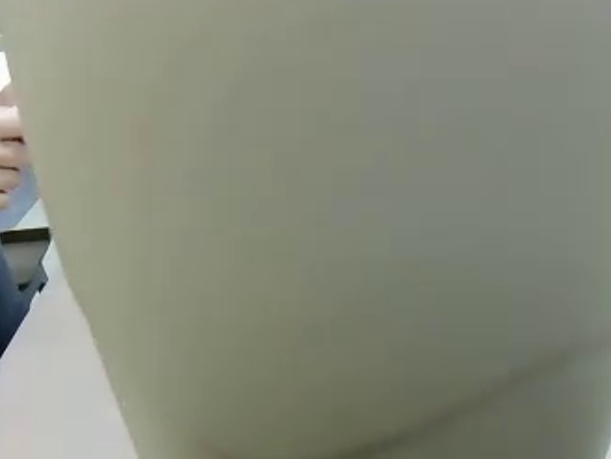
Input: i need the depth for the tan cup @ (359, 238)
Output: 5.2 centimeters
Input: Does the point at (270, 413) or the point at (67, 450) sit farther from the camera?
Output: the point at (67, 450)
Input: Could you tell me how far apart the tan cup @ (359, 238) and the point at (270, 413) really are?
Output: 2.1 centimeters
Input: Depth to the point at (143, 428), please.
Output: 7.4 centimeters
